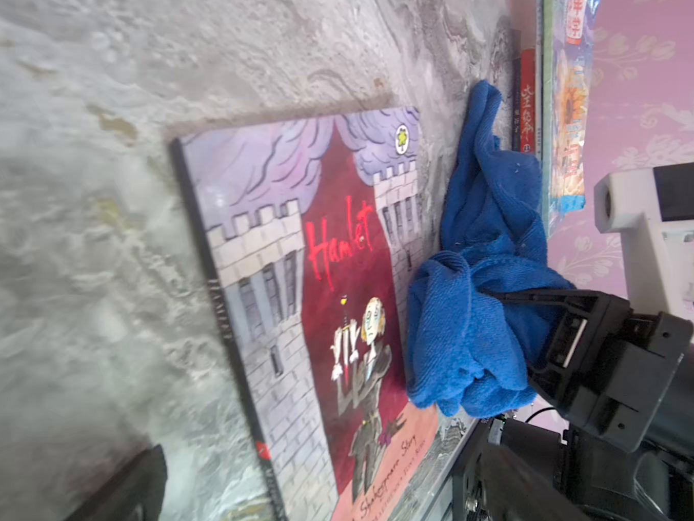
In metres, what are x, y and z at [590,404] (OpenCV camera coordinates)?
(0.125, 0.070, 0.186)

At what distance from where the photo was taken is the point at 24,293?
0.225ft

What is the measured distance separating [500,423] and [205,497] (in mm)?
345

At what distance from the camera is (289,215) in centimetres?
13.0

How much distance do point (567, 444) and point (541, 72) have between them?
0.35 meters

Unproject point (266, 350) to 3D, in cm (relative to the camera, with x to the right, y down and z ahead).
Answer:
(-3.0, 3.1, 12.4)

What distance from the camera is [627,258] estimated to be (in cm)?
22.3

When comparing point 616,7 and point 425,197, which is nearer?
point 425,197

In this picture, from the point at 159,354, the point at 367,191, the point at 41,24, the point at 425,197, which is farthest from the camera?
the point at 425,197

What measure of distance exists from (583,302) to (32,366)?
0.25m

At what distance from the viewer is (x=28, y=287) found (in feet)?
0.23

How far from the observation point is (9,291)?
6.6 cm

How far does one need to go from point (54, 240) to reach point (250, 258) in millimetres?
54

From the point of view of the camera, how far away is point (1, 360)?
6.6 centimetres

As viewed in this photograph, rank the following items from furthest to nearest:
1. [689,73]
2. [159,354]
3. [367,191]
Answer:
1. [689,73]
2. [367,191]
3. [159,354]

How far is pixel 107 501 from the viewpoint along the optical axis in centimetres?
6.9

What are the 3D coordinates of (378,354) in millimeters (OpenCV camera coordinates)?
(17, 48, 190)

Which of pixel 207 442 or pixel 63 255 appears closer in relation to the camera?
pixel 63 255

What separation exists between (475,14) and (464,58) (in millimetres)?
48

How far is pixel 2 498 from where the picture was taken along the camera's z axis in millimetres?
66

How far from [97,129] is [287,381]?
0.10m

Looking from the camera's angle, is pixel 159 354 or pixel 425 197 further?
pixel 425 197

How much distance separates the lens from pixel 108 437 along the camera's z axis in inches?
3.25
